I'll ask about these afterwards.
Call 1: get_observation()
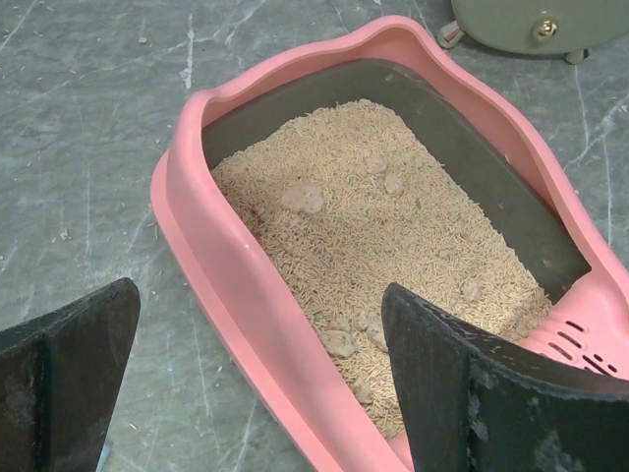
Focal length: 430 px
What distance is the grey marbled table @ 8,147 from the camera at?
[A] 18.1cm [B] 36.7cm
[B] 36.7cm
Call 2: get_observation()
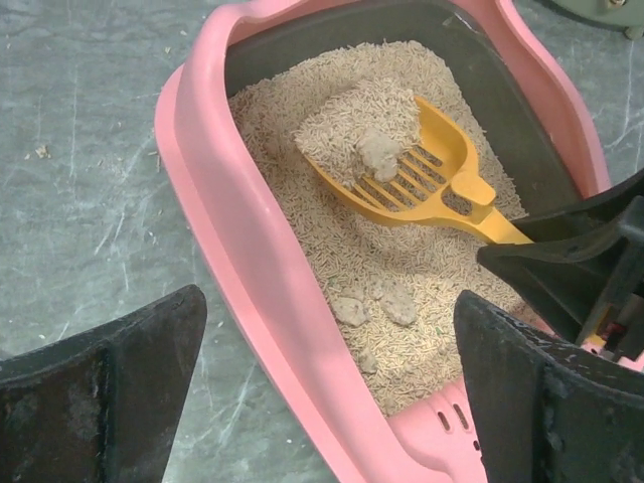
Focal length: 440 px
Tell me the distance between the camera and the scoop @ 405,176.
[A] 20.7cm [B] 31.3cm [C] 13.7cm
[B] 31.3cm
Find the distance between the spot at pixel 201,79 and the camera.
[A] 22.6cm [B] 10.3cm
[A] 22.6cm
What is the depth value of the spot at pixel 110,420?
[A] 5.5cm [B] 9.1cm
[B] 9.1cm
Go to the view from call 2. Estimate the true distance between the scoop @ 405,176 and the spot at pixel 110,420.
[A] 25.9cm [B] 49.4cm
[A] 25.9cm
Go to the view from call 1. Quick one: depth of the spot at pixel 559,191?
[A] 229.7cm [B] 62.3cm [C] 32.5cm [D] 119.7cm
[C] 32.5cm
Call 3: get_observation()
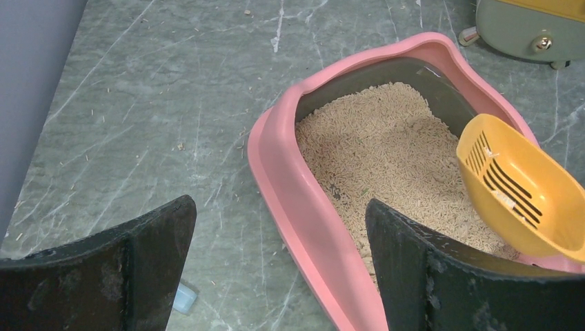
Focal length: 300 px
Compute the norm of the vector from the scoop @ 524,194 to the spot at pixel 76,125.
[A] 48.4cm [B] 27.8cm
[A] 48.4cm
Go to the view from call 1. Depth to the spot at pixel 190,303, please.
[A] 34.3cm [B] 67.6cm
[A] 34.3cm
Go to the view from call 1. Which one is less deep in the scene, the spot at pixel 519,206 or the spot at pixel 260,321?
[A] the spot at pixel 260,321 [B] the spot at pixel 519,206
[A] the spot at pixel 260,321
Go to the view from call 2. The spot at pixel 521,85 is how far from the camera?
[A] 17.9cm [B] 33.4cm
[B] 33.4cm
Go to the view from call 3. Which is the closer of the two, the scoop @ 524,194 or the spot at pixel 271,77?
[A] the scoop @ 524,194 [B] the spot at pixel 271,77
[A] the scoop @ 524,194
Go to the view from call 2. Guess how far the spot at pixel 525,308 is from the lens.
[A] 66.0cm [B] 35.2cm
[B] 35.2cm
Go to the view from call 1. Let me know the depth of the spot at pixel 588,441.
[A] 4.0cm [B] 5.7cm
[B] 5.7cm
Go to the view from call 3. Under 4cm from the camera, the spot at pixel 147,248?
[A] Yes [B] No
[B] No
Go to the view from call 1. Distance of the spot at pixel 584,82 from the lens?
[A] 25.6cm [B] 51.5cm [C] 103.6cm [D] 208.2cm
[B] 51.5cm
